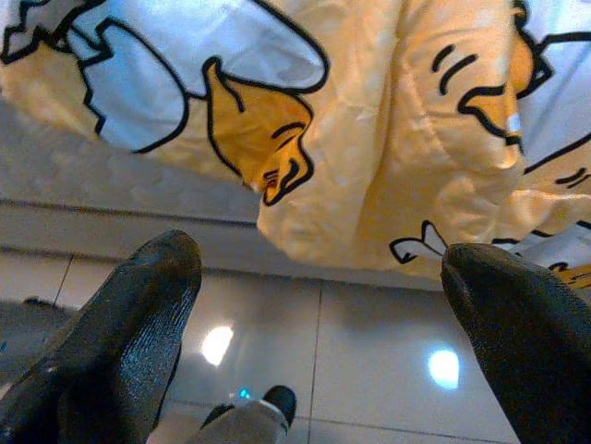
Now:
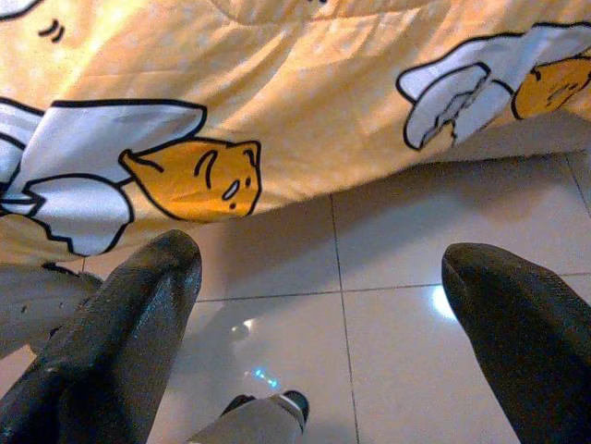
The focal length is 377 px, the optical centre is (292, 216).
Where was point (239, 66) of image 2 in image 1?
hidden
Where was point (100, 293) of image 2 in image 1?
on the gripper
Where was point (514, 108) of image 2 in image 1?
hidden
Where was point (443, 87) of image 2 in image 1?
hidden
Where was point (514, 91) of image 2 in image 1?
hidden
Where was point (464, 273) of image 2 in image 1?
on the gripper
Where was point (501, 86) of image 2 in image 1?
hidden
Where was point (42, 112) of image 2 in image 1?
out of view
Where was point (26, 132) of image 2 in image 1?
out of view
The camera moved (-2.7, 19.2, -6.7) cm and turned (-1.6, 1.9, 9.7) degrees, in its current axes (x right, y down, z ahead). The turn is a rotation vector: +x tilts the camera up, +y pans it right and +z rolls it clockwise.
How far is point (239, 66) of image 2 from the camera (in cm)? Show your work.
In image 1: hidden, so can't triangulate
Depth by eye ~ 36.4 cm
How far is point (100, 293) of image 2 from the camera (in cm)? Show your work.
In image 1: it moves with the camera, so can't triangulate
Depth by eye ~ 7.0 cm
